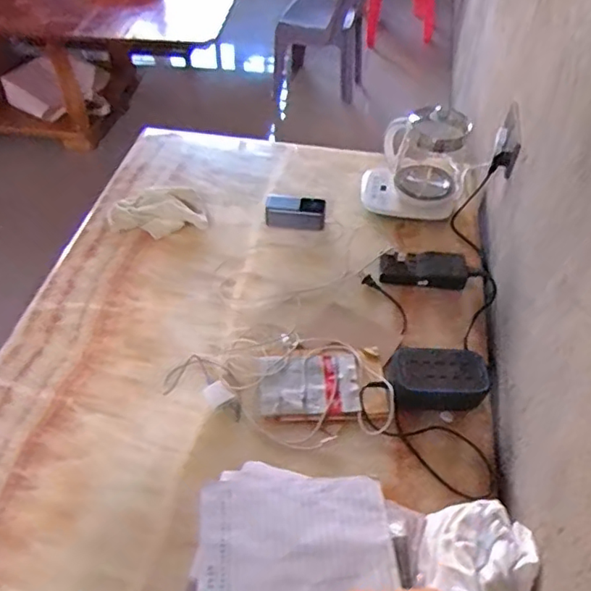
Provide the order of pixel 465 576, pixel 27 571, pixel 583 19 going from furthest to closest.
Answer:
1. pixel 583 19
2. pixel 27 571
3. pixel 465 576

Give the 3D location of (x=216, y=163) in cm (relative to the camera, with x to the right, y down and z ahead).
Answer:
(-19.6, -32.5, 139.9)

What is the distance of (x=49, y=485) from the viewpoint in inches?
33.01

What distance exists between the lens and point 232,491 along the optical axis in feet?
2.606

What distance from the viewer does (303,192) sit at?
1.285 meters

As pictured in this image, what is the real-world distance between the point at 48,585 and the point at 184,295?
1.808ft

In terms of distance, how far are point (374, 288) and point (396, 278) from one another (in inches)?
1.89

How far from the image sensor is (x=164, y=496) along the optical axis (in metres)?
0.836

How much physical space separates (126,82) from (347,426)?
2093mm

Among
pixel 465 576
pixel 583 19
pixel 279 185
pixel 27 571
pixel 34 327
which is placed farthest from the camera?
pixel 279 185

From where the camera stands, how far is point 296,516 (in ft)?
2.511

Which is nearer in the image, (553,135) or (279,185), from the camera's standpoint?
(553,135)

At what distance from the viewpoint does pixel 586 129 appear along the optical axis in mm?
788

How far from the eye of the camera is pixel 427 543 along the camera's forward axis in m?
0.742

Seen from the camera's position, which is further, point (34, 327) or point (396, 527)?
point (34, 327)

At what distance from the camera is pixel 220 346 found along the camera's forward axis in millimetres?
1021

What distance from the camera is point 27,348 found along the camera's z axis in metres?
0.998

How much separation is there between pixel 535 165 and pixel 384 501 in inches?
25.01

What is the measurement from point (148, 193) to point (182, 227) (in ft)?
0.402

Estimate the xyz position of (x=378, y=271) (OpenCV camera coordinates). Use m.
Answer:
(0.161, -0.045, 1.107)

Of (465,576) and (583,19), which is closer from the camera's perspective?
(465,576)

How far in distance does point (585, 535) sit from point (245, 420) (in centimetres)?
49.9

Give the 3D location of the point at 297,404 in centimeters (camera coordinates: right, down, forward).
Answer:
(0.3, 18.1, 92.6)
